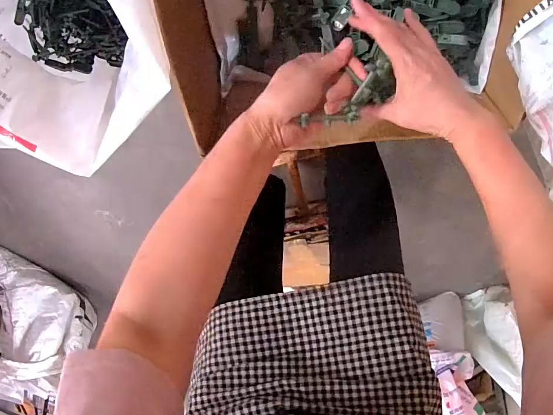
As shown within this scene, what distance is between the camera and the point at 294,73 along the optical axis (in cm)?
31.9

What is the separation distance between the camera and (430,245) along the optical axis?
1191 millimetres

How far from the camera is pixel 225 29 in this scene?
54.7 cm

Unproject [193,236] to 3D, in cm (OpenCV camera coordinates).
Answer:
(-6.8, 2.3, 29.3)

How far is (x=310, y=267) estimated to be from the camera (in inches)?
33.84

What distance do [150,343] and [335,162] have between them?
479mm

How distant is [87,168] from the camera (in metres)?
0.427

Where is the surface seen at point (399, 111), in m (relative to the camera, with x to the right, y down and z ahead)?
(0.114, -0.093, 0.325)

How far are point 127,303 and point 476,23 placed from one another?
598 mm

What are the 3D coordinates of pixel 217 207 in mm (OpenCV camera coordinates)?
(-50, 0, 306)

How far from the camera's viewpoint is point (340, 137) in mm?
509

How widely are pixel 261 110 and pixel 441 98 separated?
0.164 meters

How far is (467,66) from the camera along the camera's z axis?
53.5 cm

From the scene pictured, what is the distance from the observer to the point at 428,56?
30.5 cm

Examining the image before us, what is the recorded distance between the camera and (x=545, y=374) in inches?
7.55
